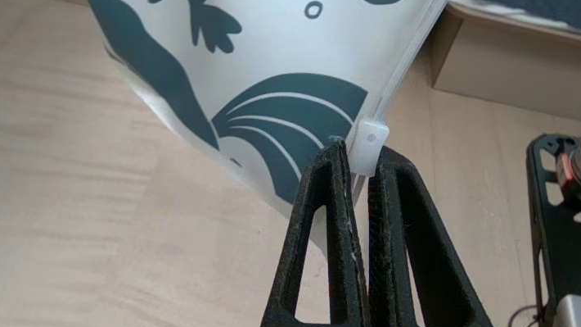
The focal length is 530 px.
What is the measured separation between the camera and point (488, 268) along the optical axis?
1.168 m

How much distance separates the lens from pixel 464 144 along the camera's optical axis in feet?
4.638

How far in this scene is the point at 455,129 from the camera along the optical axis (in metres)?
1.446

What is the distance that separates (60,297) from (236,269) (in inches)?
3.25

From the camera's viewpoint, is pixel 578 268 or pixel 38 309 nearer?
pixel 38 309

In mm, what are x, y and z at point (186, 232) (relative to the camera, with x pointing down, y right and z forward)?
(36, -54, 278)

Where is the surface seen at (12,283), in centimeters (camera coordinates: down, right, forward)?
(5.5, -12.7, 24.7)

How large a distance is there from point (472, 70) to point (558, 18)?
0.249 metres

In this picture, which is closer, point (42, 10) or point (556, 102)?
point (42, 10)

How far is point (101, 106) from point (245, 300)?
149 millimetres

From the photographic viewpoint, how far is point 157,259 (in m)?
0.267

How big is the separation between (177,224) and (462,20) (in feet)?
4.079

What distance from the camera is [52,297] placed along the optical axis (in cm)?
24.7

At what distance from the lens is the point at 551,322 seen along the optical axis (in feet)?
1.495

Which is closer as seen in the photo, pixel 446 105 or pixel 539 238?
pixel 539 238

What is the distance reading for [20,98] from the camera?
31.9 cm

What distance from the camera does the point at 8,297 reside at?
0.797ft

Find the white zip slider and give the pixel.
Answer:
(371,144)
